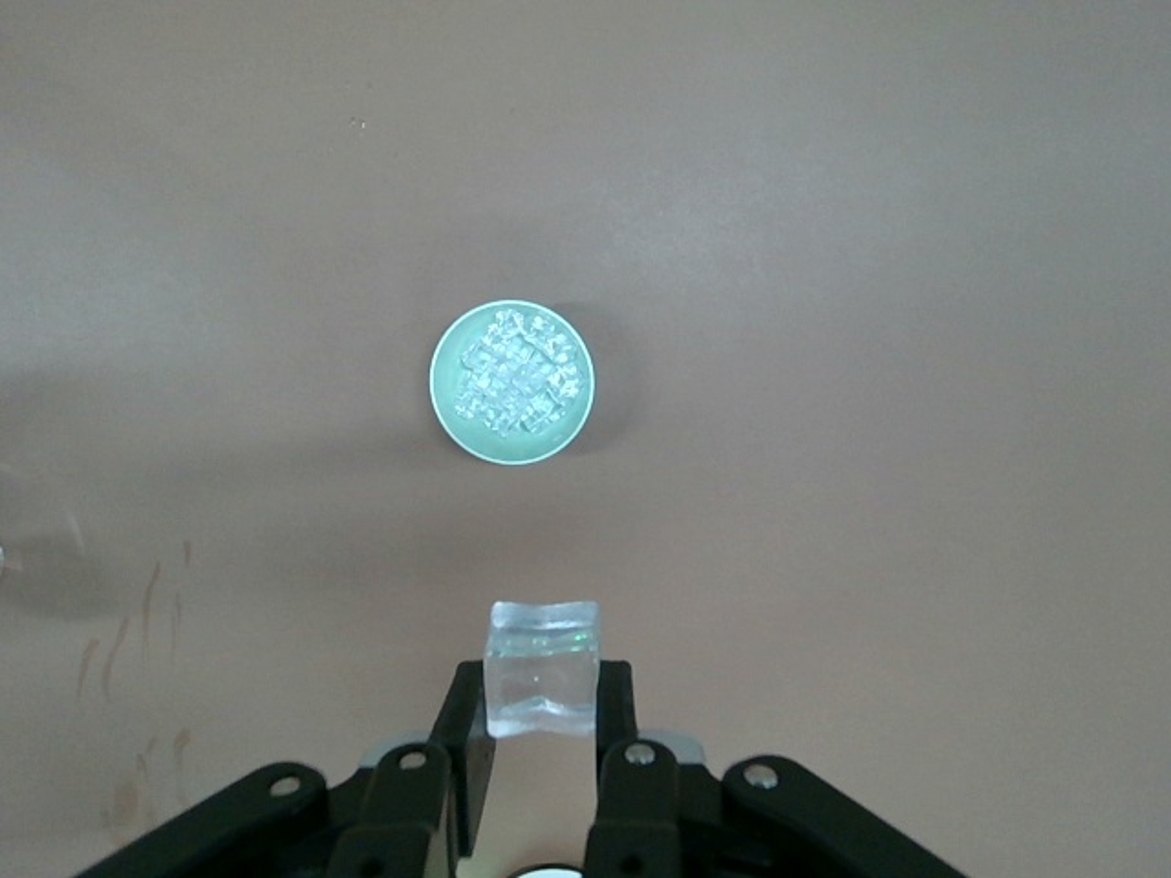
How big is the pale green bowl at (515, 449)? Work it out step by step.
True size ≈ 13.5 cm
Edge pixels: (512, 300), (512, 463)
Apparent size = 463 - 300 = 163 px
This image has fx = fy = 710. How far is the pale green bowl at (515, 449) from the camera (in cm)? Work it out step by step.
Distance from the camera = focal length · true size / apparent size = 710 · 13.5 / 163 = 58.8 cm
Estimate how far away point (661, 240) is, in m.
0.60
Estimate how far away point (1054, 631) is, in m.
0.67
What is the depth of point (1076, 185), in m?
0.59
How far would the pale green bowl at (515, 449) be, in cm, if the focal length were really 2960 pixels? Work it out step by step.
Distance from the camera = focal length · true size / apparent size = 2960 · 13.5 / 163 = 245.2 cm
